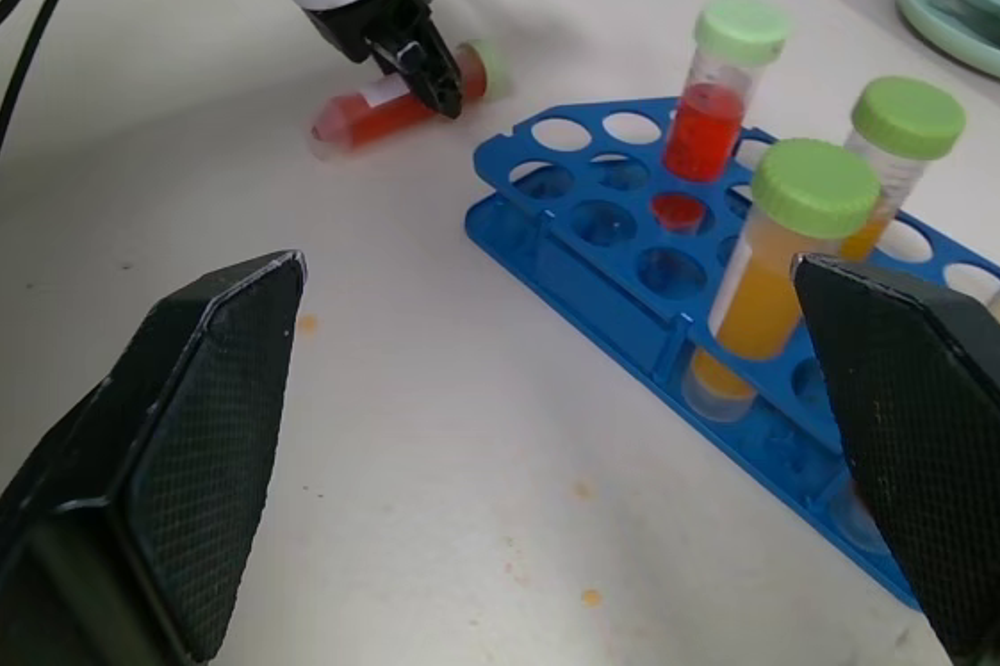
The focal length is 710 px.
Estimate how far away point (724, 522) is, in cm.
25.6
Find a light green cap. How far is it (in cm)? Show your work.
Pixel: (813, 186)
Edges: (761, 161), (869, 215)
Size in the image = √((869 - 761)² + (215 - 161)²) = 121 px
Actual size ≈ 3.5 cm
Distance from the camera = focal length × actual size / size in the image = 710 × 3.5 / 121 = 20.5 cm
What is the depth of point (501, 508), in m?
0.253
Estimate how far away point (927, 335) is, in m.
0.072
